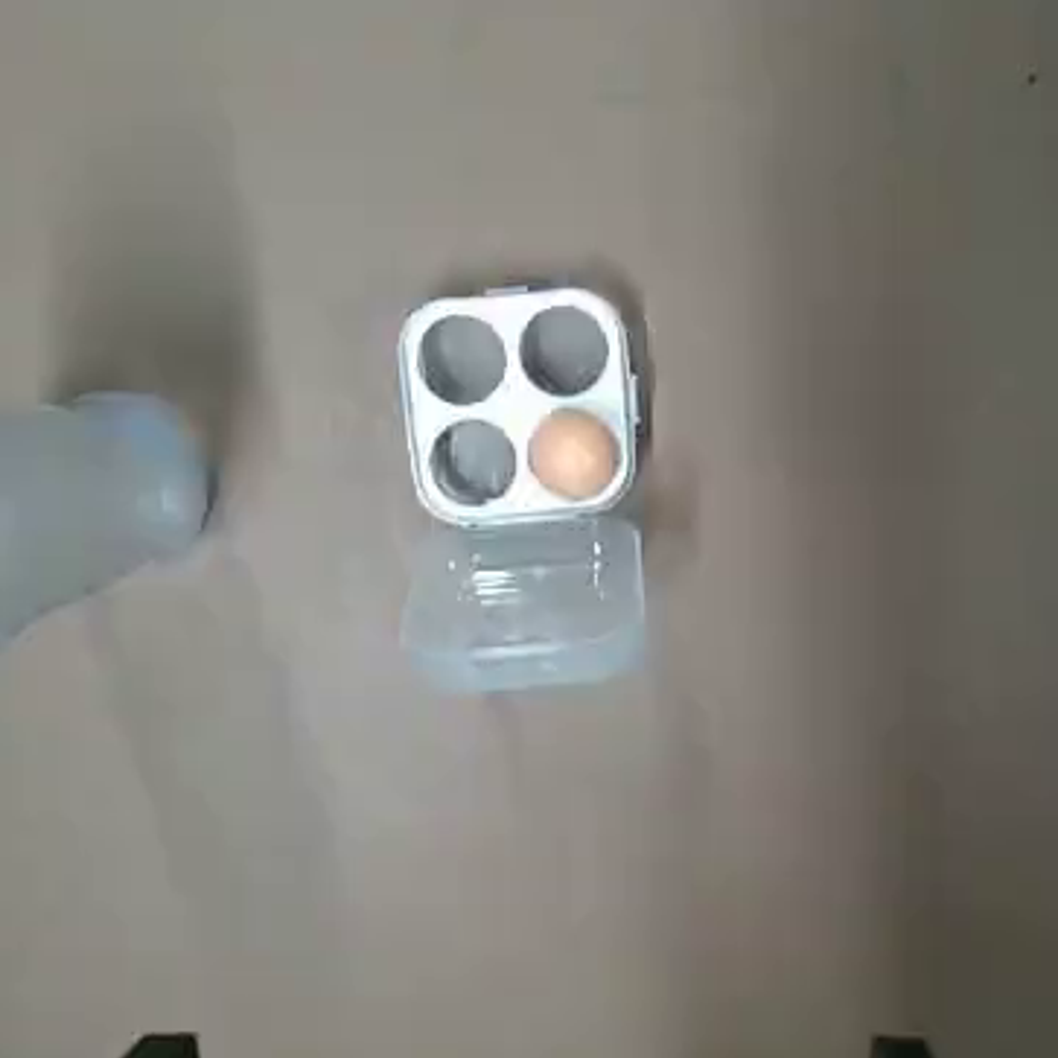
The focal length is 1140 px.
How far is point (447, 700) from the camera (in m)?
0.596
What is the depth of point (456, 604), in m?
0.498
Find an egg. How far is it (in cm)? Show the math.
Pixel: (575, 459)
Opposite edges: (533, 434), (614, 474)
Span in the image = √((614 - 533)² + (474 - 434)²) = 90 px
True span ≈ 4.1 cm
Depth = focal length · true span / span in the image = 1140 · 4.1 / 90 = 51.9 cm
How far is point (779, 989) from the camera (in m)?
0.642
